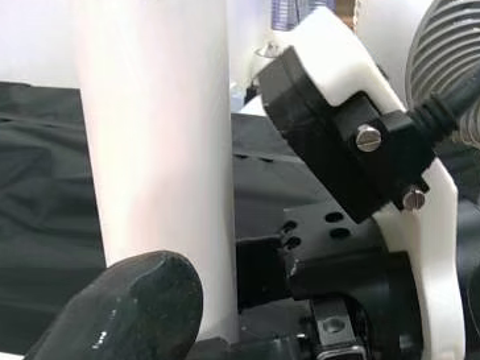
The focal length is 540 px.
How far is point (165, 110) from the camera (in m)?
0.149
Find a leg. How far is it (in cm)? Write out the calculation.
Location: (145, 103)
Endpoints: (87, 137), (231, 132)
Apparent size = sqrt((231 - 87)^2 + (137 - 132)^2) = 144 px
Actual size: about 4.3 cm
Distance = focal length * actual size / apparent size = 540 * 4.3 / 144 = 16.1 cm
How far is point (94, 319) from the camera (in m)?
0.068
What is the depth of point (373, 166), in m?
0.131
